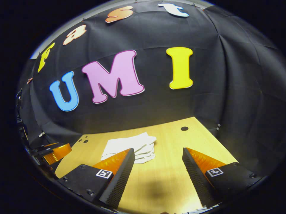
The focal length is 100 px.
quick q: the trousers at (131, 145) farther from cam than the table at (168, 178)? yes
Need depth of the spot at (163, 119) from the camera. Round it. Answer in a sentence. The camera is 27 inches from the spot at (163, 119).
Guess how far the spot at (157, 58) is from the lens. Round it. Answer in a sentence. That's 19 inches.
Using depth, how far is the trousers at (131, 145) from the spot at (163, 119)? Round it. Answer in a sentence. I'd say 13 inches.
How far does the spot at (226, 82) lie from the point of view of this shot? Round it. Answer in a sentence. Its depth is about 18 inches.
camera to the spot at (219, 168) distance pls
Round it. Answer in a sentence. That's 2 inches.
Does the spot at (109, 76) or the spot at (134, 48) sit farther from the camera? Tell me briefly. The spot at (109, 76), I'd say.
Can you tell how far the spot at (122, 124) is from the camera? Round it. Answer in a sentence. The camera is 28 inches from the spot at (122, 124).
